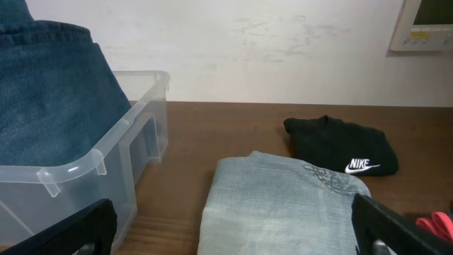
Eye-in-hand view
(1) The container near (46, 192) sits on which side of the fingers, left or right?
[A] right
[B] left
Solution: B
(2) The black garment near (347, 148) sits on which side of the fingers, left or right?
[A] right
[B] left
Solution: A
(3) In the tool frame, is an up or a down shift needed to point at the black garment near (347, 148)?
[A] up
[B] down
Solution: B
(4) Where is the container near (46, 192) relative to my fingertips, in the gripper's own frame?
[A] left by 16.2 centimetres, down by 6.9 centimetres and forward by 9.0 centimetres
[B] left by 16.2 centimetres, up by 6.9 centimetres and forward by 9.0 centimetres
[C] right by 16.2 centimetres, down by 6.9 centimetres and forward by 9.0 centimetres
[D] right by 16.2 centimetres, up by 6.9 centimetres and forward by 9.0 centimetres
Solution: A
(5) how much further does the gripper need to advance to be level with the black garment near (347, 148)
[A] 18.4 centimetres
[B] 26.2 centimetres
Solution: B
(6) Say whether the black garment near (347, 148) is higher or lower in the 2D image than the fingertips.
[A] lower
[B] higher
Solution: B
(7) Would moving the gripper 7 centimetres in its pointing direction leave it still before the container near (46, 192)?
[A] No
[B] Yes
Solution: B
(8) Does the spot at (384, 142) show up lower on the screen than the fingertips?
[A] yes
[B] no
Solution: B
